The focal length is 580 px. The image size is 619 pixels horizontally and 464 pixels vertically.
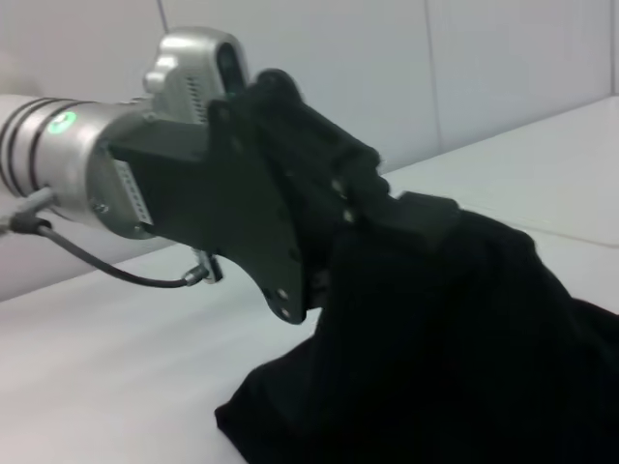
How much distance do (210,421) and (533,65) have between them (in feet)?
2.844

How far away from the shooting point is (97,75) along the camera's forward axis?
2.255 ft

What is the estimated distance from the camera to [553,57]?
101.9 centimetres

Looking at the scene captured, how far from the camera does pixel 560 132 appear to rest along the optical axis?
36.44 inches

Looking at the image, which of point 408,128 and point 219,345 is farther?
point 408,128

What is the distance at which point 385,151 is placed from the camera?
906mm

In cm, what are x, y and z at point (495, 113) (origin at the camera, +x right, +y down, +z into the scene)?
(30.3, -20.2, 99.2)

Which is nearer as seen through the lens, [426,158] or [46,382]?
[46,382]

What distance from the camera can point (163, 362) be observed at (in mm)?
459

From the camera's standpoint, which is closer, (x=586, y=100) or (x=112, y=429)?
(x=112, y=429)

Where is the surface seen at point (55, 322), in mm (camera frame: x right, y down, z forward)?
(-255, 87, 580)

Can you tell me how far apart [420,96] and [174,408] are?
0.664 metres

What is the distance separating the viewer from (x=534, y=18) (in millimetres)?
977

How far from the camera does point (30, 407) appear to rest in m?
0.432

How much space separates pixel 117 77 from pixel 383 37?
0.380 m

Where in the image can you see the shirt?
(454, 338)

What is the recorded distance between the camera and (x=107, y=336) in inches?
20.68

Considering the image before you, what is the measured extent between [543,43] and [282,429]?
886 mm
